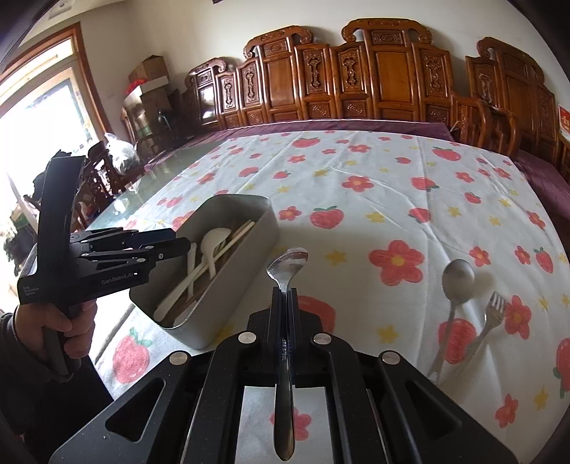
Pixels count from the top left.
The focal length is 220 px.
**depth from camera for the grey tray located at (228, 296)
Tell me briefly.**
It's roughly 223 millimetres from the lens.

**depth from camera for the tablecloth located at (374, 186)
Tell me briefly.**
It's roughly 349 millimetres from the lens.

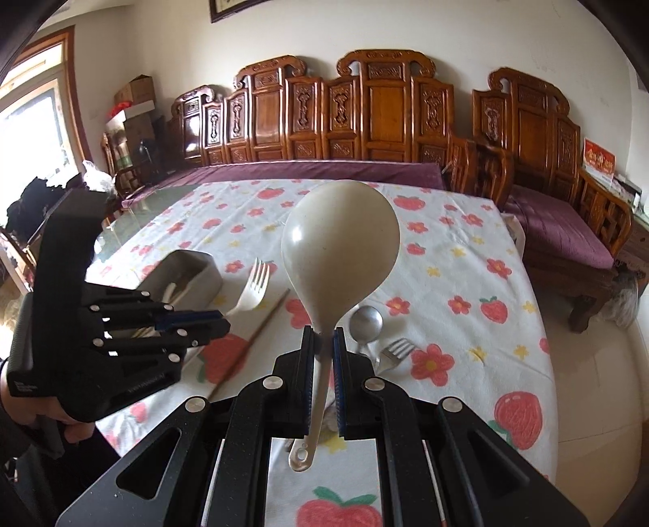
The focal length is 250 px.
**depth from camera for the spot at pixel (453, 212)
Tell me briefly.**
It's roughly 523 millimetres from the lens.

**depth from camera for the cream plastic ladle located at (340, 251)
Tell me briefly.**
It's roughly 93 millimetres from the lens.

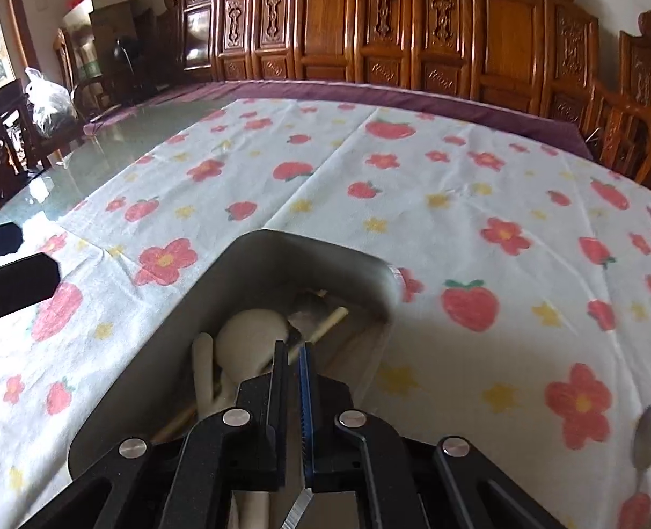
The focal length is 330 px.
**depth from camera for the worktop cloth located at (454, 189)
Tell me briefly.**
It's roughly 361 millimetres from the lens.

**depth from camera for the spot at pixel (39, 448)
Tell me briefly.**
It's roughly 151 millimetres from the lens.

